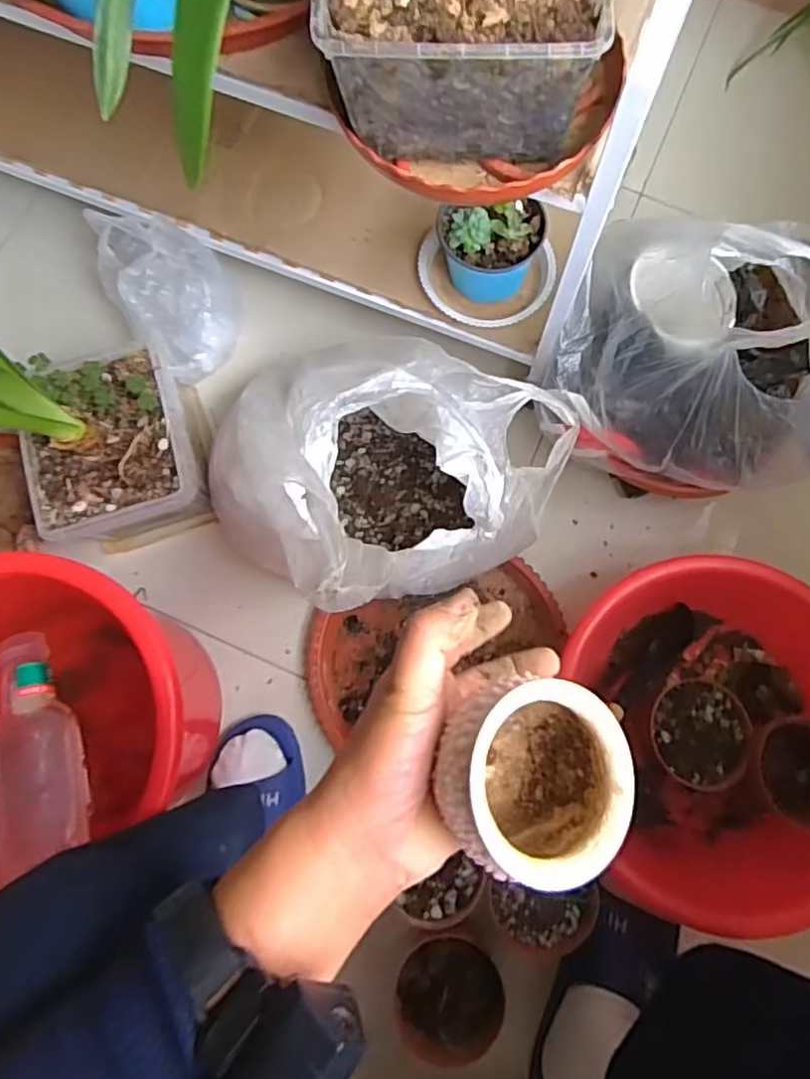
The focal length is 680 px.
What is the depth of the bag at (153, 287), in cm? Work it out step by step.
Opposite edges: (88, 211), (196, 384)
Real span ~ 26.4 cm
Span in the image = sqrt((196 - 88)**2 + (384 - 211)**2) = 204 px
Depth = focal length * real span / span in the image = 680 * 26.4 / 204 = 88.0 cm
